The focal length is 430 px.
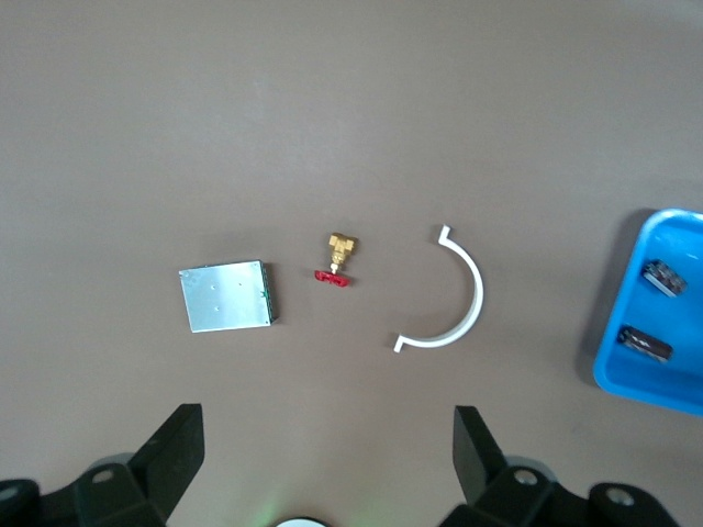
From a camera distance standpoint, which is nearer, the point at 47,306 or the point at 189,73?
the point at 189,73

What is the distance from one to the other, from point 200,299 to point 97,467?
560 mm

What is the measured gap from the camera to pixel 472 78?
57.4 centimetres

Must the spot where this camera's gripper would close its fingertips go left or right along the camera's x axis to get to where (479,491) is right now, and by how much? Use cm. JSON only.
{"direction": "right", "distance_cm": 4.5}

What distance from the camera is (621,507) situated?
9.2cm

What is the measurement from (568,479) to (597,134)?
0.512 meters

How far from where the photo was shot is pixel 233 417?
2.332ft

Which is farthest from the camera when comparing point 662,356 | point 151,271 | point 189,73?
point 151,271

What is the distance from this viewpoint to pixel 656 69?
0.543m

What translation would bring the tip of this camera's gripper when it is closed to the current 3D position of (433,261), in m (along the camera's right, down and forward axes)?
(0.125, -0.071, 0.458)

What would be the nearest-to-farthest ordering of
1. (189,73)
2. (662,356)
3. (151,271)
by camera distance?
(662,356) < (189,73) < (151,271)

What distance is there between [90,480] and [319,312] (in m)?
0.557

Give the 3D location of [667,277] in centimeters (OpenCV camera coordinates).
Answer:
(41.4, 1.2, 55.9)

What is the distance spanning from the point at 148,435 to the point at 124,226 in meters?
0.364

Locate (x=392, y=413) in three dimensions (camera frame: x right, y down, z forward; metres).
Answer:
(0.059, 0.229, 0.671)

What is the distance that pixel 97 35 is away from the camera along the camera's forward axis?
0.632 m

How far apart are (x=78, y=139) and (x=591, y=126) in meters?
0.758

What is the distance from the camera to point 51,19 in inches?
25.08

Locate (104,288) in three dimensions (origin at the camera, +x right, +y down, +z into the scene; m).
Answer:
(-0.415, 0.033, 0.701)

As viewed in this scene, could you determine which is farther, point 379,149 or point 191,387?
point 191,387

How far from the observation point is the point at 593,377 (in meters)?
0.619

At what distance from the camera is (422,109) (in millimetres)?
589

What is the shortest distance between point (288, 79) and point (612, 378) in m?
0.626

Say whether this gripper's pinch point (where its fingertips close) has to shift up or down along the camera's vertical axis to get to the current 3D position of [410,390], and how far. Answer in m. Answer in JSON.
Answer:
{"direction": "down", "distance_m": 0.128}

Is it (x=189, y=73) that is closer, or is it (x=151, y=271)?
(x=189, y=73)

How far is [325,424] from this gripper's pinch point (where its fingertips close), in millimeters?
561

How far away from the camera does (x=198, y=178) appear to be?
64.9 centimetres
